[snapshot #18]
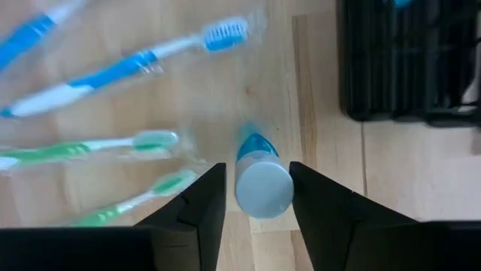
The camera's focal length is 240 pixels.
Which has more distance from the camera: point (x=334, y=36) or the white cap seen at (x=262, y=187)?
point (x=334, y=36)

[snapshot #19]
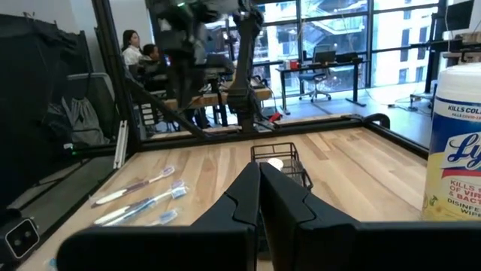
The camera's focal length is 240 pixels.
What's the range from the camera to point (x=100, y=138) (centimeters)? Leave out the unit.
185.8

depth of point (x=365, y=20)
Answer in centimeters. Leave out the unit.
429.2

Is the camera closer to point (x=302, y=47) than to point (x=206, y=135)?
no

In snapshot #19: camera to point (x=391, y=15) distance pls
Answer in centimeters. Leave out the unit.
422.5

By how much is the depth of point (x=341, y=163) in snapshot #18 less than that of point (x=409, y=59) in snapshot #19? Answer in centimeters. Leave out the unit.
421.3

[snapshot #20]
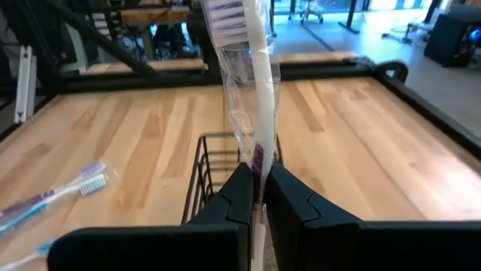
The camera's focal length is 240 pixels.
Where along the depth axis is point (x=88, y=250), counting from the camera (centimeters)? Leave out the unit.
3.4

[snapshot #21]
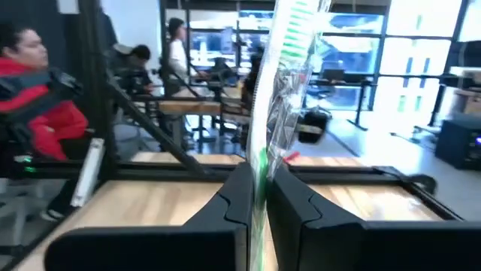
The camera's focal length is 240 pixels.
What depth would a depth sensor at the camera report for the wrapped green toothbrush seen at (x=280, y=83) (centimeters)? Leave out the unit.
10.1

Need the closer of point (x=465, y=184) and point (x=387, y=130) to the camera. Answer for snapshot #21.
point (x=465, y=184)

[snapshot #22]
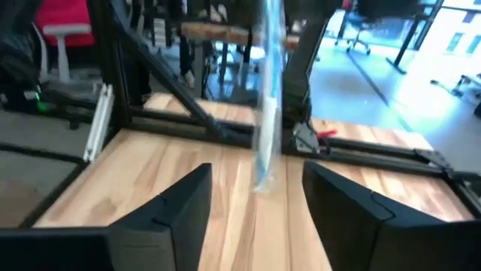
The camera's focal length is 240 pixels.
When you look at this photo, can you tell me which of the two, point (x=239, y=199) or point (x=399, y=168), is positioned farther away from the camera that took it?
point (x=399, y=168)

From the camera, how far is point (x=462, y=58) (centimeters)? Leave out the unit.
394.0

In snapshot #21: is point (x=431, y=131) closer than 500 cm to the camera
yes

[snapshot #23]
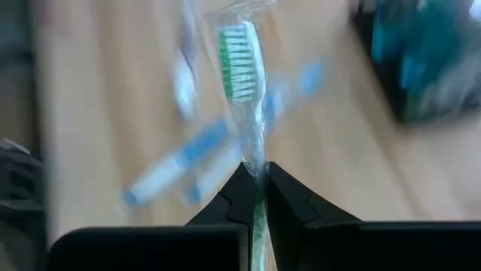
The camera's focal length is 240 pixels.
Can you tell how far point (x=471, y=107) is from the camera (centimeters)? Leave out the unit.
22.5

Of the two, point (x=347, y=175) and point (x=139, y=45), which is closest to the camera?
point (x=347, y=175)

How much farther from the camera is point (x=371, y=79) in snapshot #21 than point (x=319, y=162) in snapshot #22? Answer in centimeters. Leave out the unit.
379.1

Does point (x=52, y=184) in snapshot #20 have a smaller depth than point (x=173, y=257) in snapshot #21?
no

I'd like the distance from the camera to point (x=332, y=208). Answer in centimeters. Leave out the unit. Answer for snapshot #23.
6.6

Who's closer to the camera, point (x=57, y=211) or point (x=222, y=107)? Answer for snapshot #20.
point (x=57, y=211)

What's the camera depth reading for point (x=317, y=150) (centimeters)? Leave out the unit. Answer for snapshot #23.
23.3

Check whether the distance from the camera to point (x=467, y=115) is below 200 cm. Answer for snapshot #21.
no

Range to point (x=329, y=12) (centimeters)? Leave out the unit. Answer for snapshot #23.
28.0

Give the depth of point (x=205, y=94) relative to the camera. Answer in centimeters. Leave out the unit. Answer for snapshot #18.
17.3

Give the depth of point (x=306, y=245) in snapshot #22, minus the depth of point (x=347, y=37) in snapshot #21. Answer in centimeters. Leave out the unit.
-383.4

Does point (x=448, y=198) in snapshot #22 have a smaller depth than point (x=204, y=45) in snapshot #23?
no

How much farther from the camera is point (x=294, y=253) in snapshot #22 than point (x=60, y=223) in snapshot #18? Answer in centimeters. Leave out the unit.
16.7

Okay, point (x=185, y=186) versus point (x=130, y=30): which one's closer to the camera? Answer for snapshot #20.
point (x=185, y=186)

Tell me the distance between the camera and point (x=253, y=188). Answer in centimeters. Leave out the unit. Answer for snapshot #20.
8.1

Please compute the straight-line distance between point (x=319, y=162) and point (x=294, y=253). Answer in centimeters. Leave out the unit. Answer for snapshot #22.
22.4

